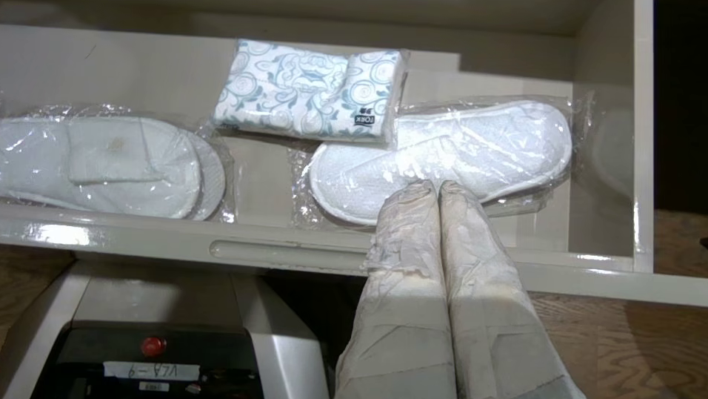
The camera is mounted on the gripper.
Tell me the distance from the viewpoint to the surface at <178, 5>. Answer in a sentence. In camera coordinates, the surface at <178, 5> has a depth of 59.5 cm.
Can you tell how far the surface at <127, 280> is from the camera? Answer in a sentence. The estimated depth of the surface at <127, 280> from the camera is 68.0 cm.
In this picture, how far from the camera is the surface at <18, 360>? Answer in a sentence. The distance from the camera to the surface at <18, 360> is 67.3 cm.
